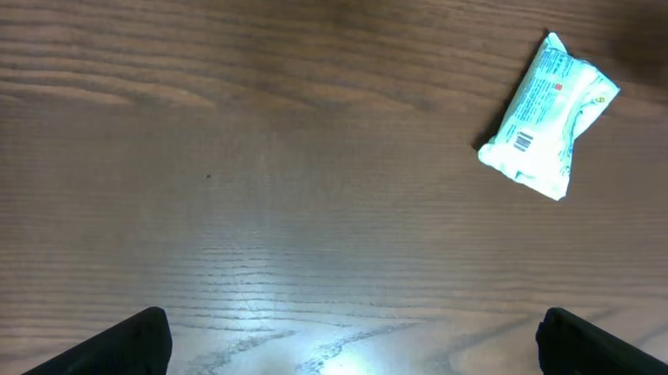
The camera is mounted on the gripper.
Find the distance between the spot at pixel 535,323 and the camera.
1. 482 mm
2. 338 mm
2. 338 mm
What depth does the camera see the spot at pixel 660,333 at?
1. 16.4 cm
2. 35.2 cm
2. 35.2 cm
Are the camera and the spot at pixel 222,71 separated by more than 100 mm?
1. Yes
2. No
1. Yes
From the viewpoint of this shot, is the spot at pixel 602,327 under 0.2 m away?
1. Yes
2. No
2. No
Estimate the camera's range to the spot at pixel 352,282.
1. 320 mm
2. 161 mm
1. 320 mm
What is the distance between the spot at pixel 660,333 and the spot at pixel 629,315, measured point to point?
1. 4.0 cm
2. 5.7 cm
1. 4.0 cm
